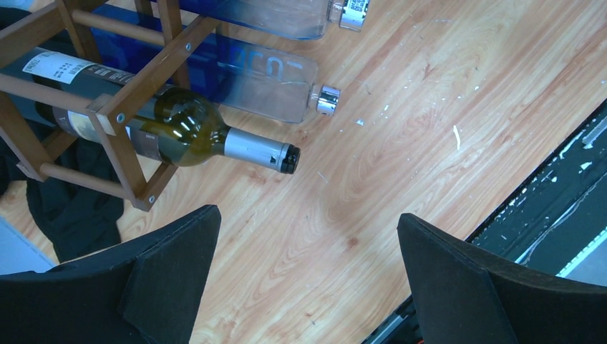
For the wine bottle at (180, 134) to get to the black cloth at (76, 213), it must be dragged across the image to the left.
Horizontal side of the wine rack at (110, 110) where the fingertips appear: right
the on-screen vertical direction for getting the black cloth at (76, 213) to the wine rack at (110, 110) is up
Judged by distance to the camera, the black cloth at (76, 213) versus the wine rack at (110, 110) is farther.
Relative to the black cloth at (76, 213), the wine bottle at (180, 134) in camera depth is closer.
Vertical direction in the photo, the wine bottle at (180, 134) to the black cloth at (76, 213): down.
